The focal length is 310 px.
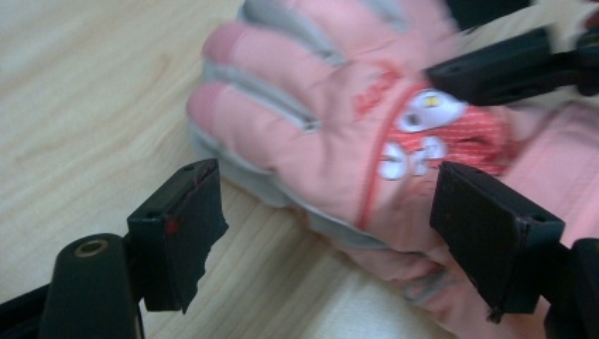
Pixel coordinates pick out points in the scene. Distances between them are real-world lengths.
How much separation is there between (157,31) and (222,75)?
4.75 inches

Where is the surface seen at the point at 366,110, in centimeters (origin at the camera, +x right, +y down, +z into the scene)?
(1.9, -1.7, 8.9)

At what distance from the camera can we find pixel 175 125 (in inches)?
6.85

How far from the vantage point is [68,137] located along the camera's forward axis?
0.17 metres

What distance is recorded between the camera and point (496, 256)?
0.07 metres

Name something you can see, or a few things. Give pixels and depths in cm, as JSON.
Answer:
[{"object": "glove", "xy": [332, 134], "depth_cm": 8.9}]

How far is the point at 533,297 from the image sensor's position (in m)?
0.07

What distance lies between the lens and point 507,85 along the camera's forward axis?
104mm

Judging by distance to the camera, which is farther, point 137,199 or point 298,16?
point 137,199

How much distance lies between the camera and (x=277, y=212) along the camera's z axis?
0.16 meters

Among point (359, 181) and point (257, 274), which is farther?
point (257, 274)

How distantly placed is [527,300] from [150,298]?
82 mm

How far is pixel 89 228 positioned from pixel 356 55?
0.15 meters

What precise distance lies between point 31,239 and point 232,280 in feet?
0.33

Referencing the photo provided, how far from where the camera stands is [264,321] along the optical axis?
14.3 cm

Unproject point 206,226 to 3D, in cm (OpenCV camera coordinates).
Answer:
(-2.6, 1.6, 8.6)

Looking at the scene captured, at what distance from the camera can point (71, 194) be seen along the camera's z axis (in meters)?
0.16

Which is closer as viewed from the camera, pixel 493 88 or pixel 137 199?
pixel 493 88
